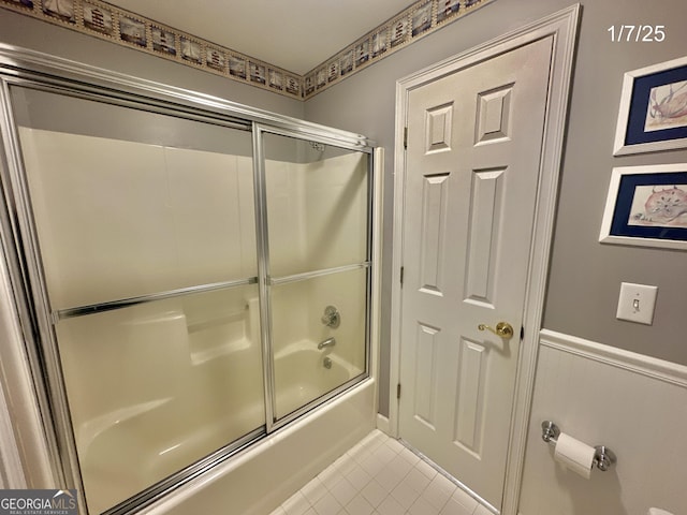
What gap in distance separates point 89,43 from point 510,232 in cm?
212

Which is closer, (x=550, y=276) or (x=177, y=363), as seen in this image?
(x=550, y=276)

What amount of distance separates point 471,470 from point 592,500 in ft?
1.59

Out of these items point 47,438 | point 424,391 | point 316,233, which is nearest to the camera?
point 47,438

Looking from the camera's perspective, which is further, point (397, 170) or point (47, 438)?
point (397, 170)

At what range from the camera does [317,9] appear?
1.29m

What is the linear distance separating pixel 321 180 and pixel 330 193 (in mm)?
112

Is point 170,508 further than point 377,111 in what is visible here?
No

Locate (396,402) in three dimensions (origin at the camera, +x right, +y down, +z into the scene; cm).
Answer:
(34, 92, 169)

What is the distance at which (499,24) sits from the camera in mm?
1069

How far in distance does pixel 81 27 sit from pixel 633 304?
2.51 meters

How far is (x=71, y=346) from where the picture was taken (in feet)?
4.25

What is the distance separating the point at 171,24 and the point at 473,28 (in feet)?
4.98

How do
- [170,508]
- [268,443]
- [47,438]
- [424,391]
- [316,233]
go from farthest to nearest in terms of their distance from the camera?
[316,233], [424,391], [268,443], [170,508], [47,438]

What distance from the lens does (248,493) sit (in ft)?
4.02

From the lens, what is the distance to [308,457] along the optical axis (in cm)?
146

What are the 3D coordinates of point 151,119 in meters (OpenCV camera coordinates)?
(-1.04, -0.75, 1.45)

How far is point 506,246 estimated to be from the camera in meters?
1.14

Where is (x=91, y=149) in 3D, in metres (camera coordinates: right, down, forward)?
(-1.26, -0.54, 1.34)

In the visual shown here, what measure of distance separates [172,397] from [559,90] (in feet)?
7.92

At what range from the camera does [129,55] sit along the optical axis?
4.50 ft

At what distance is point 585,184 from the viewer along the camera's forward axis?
932 mm

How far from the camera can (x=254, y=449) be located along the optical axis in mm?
1255
